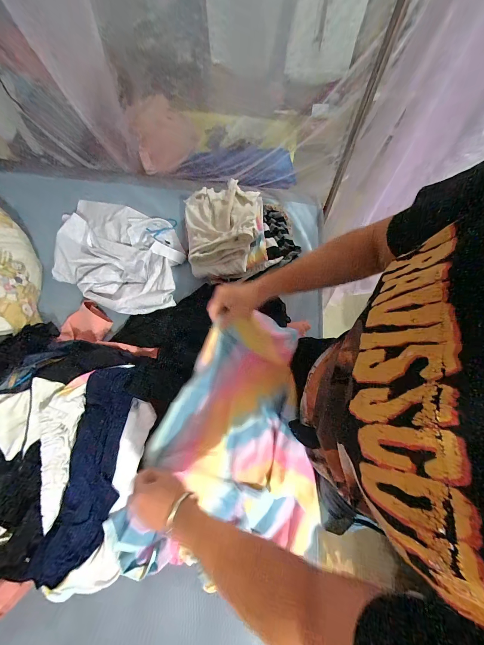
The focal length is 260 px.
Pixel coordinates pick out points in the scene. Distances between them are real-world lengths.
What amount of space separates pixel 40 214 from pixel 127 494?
3.635ft

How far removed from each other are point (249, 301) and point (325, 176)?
2.766 ft

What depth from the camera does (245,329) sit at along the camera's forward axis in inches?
19.35

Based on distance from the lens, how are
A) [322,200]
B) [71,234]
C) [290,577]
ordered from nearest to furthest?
[290,577], [71,234], [322,200]

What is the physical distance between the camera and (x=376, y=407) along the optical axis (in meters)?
0.190

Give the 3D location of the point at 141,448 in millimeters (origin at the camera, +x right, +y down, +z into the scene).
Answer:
(-215, 273, 551)

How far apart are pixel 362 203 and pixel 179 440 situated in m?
1.037

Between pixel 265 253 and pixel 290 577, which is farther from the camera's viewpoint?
pixel 265 253

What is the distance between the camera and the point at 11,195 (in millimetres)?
980

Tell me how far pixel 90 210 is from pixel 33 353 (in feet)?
1.848

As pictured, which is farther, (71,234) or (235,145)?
(235,145)

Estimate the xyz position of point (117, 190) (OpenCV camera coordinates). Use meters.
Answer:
(-0.486, -0.517, 0.998)

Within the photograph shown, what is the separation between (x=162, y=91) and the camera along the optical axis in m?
1.180

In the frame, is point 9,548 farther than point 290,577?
Yes

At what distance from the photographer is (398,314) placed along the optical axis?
0.650 ft

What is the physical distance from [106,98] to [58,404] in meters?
1.053

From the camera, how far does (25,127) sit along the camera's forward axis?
971 millimetres

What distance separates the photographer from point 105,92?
908 mm

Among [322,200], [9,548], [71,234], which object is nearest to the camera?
[9,548]

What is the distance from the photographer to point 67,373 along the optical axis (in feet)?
1.936

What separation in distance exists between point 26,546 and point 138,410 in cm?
30.0

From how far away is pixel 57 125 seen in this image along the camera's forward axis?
92.7 cm

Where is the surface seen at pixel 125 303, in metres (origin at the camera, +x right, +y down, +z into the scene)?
(-0.324, -0.052, 0.708)
